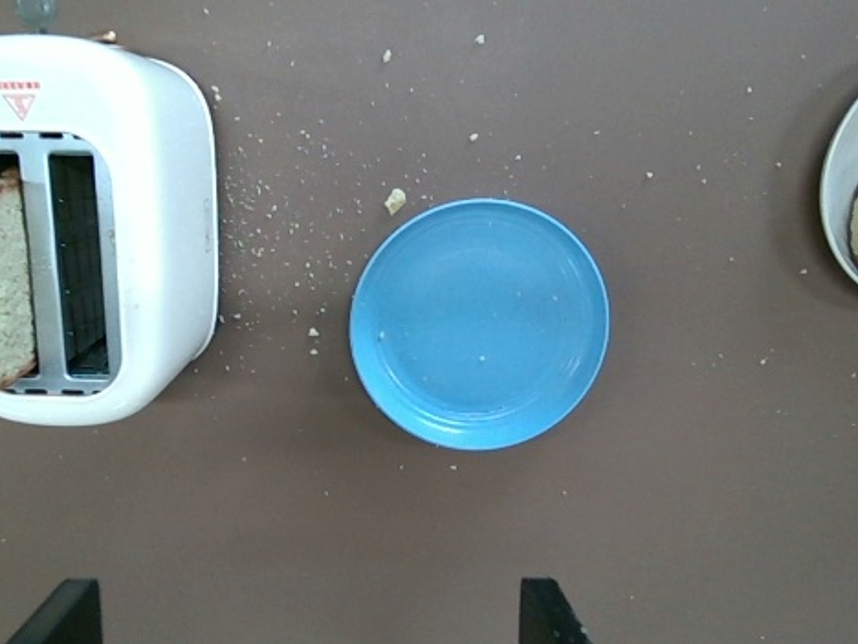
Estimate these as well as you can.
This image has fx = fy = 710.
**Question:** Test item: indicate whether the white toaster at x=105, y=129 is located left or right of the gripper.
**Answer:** Left.

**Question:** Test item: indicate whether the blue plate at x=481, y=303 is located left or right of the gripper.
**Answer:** Right.

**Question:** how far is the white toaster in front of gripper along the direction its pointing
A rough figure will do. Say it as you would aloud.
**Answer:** Twenty-three centimetres.

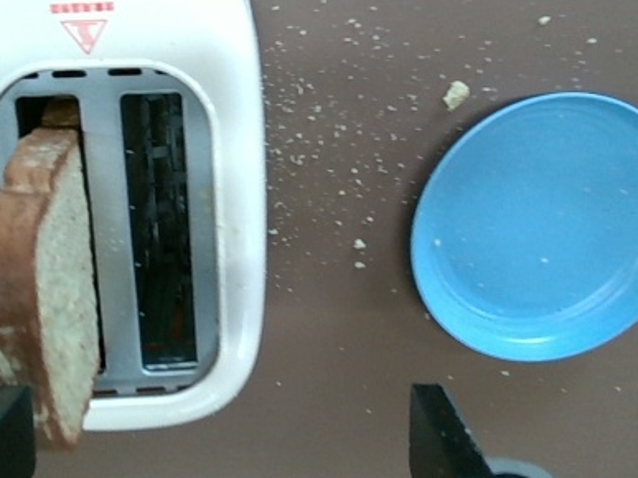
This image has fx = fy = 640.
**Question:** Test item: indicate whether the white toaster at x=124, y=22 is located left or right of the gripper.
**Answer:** Left.

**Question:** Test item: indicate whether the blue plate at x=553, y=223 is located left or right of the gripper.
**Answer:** Right.

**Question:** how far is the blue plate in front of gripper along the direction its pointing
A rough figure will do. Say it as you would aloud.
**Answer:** Twenty-nine centimetres.

